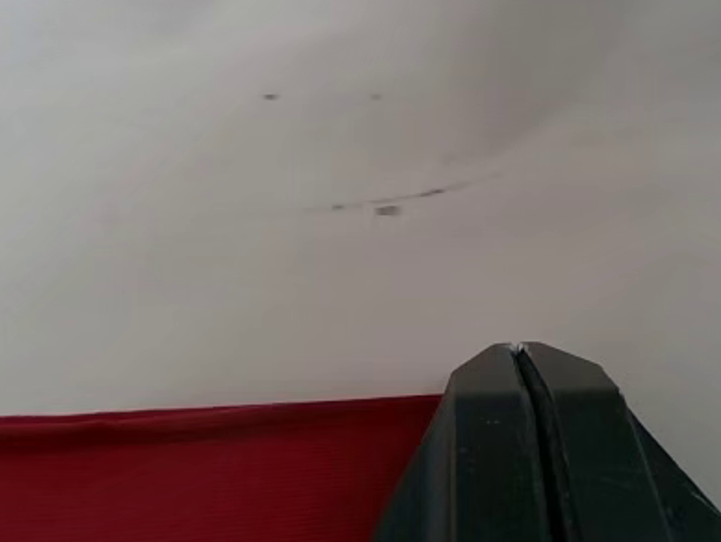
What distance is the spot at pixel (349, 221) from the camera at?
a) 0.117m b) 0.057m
a

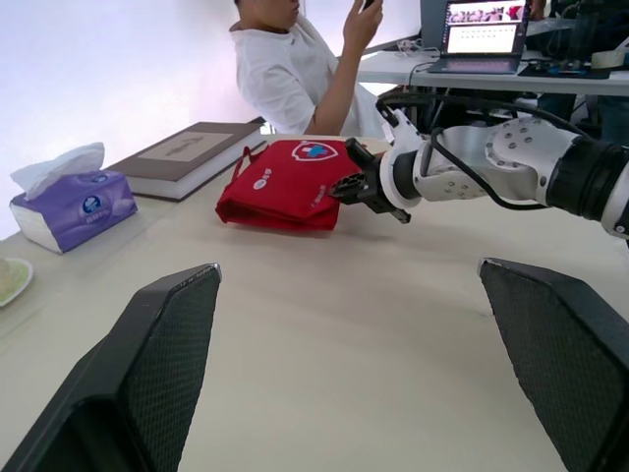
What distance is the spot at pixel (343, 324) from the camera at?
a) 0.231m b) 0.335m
b

